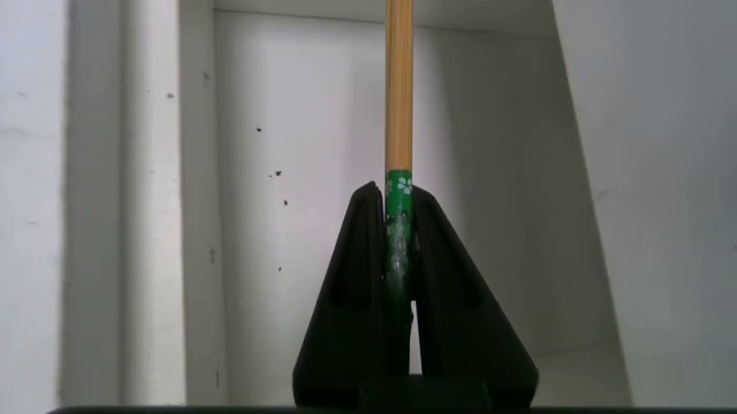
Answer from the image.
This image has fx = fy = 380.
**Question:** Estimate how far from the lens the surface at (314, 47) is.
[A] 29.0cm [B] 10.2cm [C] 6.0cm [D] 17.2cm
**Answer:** A

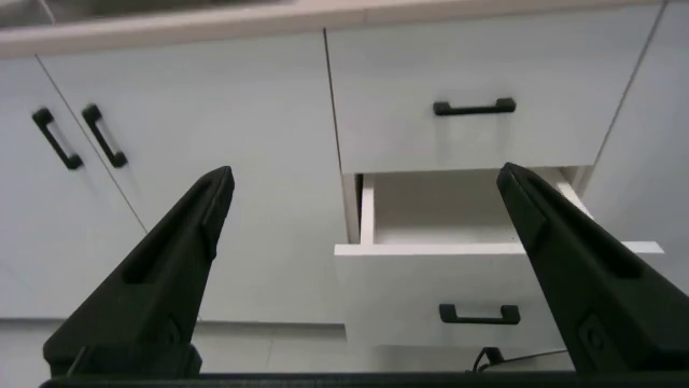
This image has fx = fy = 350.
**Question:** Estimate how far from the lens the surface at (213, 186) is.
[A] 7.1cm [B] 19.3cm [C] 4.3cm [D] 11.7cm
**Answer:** D

